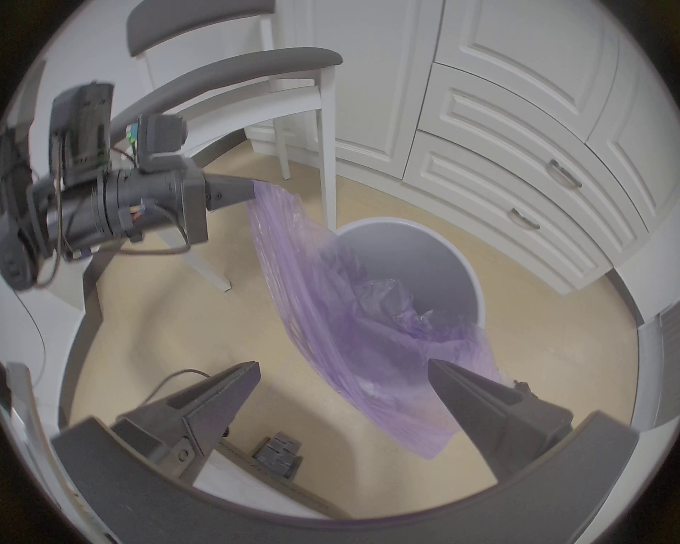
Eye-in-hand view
(1) Need to know if the spot at [203, 199] is further from the camera than the spot at [436, 179]. (yes/no)
Solution: No.
(2) Compare the spot at [211, 137] with the spot at [427, 121]: which one is closer to the camera?
Solution: The spot at [211, 137].
(3) Please report the distance between the lens and the spot at [462, 159].
Solution: About 392 mm.
(4) What depth does the camera see the spot at [480, 317] at?
Solution: About 191 mm.
